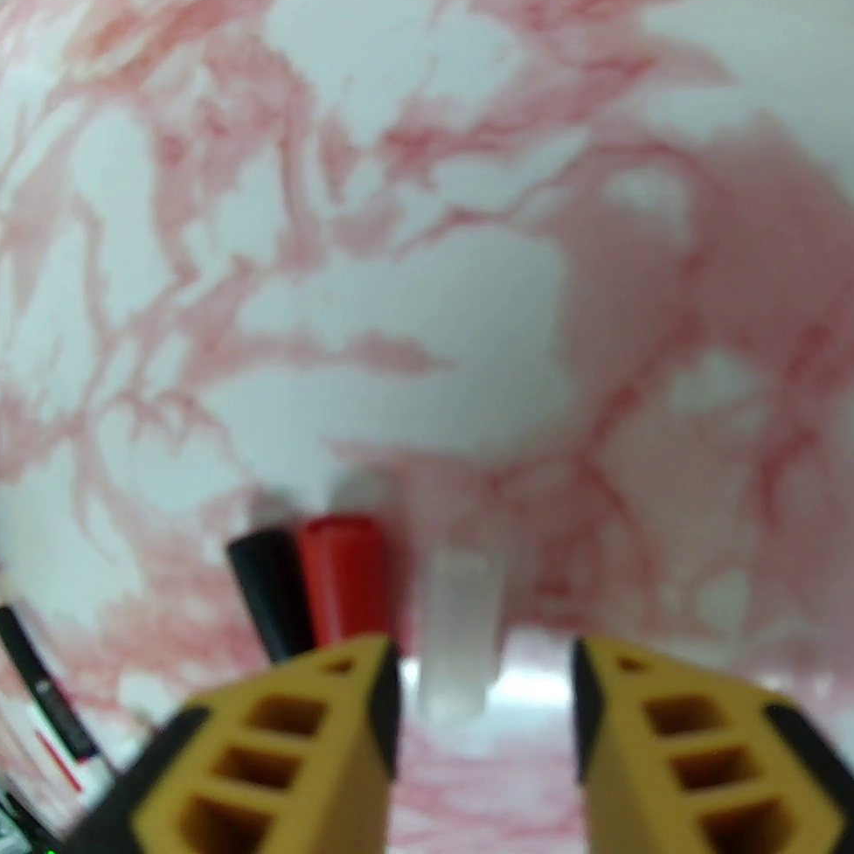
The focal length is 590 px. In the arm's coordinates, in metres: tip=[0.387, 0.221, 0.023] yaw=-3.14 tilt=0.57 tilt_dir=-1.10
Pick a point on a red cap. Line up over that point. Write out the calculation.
Red cap: at (341, 572)
Going straight down, the gripper lands at: (528, 627)
Offset right in the image ≈ -0.033 m
Offset up in the image ≈ 0.012 m
Image right, in the arm's axes = (cos(yaw), sin(yaw)) = (cos(-3.14), sin(-3.14)) = (-1.000, -0.002)
Image up, in the arm's axes = (-sin(yaw), cos(yaw)) = (0.002, -1.000)
Move = offset right × image right + offset up × image up = -0.033 × (-1.000, -0.002) + 0.012 × (0.002, -1.000) = (0.033, -0.012) m
Target = tip + move = (0.387, 0.221) + (0.033, -0.012) = (0.420, 0.209) m
Distance to move = √(0.033² + (-0.012)²) = 0.035 m
Lined up before moving (within 0.02 m)? 0.035 ≥ 0.02, so no
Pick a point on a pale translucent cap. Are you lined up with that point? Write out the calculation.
Pale translucent cap: at (461, 631)
Going straight down, the gripper lands at: (528, 627)
Offset right in the image ≈ -0.013 m
Offset up in the image ≈ -0.003 m
Image right, in the arm's axes = (cos(yaw), sin(yaw)) = (cos(-3.14), sin(-3.14)) = (-1.000, -0.002)
Image up, in the arm's axes = (-sin(yaw), cos(yaw)) = (0.002, -1.000)
Move = offset right × image right + offset up × image up = -0.013 × (-1.000, -0.002) + (-0.003) × (0.002, -1.000) = (0.013, 0.003) m
Target = tip + move = (0.387, 0.221) + (0.013, 0.003) = (0.400, 0.224) m
Distance to move = √(0.013² + 0.003²) = 0.013 m
Lined up (within 0.02 m)? 0.013 < 0.02, so yes
